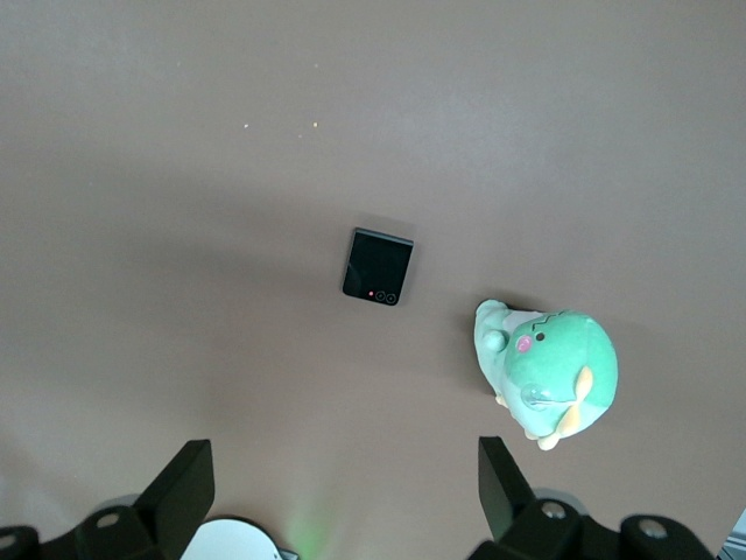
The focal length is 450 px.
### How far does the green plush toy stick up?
I'd say 18.2 centimetres.

